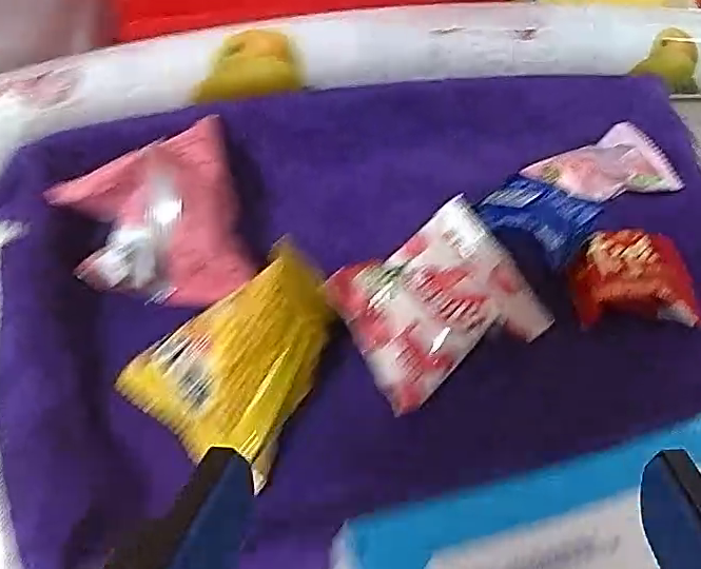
What's the distance from my viewpoint to the point at (88, 336)?
A. 16.1 inches
B. 10.0 inches
B
which one closer to camera, the point at (507, 400) or the point at (629, 459)?
A. the point at (507, 400)
B. the point at (629, 459)
B
what depth is the point at (164, 263) at
A. 3.5 inches
B. 5.9 inches
C. 9.8 inches
C
